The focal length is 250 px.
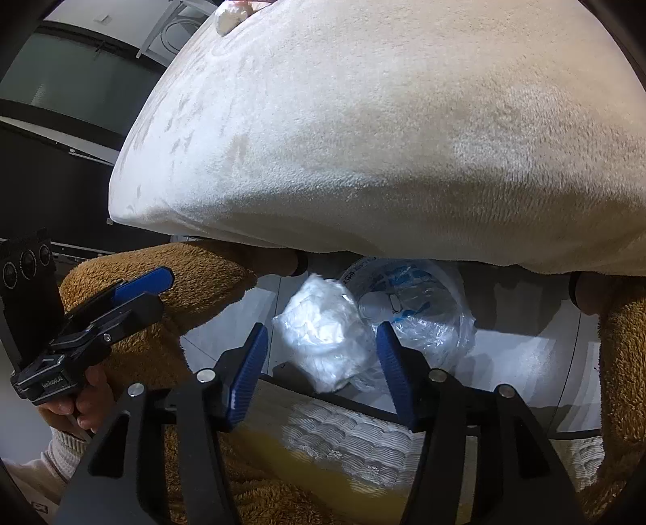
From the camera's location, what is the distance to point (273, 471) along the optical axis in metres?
0.234

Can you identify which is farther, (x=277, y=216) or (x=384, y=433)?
(x=384, y=433)

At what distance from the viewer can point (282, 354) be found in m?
0.706

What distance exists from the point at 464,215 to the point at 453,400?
8.3cm

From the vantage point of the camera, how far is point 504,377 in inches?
14.40

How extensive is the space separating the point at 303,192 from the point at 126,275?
287 millimetres

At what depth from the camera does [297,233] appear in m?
0.207

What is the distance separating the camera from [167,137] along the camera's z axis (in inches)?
8.00

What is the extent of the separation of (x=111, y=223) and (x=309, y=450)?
1.321 metres

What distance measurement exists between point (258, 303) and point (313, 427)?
1.615 ft

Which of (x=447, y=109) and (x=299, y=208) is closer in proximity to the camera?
(x=447, y=109)

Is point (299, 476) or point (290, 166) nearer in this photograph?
point (290, 166)

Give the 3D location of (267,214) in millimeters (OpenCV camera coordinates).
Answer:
(-38, -39, 175)

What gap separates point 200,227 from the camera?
25.8 centimetres

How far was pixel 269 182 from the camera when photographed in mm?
136

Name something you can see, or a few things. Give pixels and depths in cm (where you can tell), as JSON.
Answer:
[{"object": "white ribbed mat", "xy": [343, 436], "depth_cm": 33.9}, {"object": "clear trash bag", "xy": [408, 319]}, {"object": "white crumpled plastic wad", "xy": [323, 335]}]

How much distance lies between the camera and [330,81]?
9.2 centimetres

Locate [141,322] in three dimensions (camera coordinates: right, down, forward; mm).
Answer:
(-98, 30, 109)
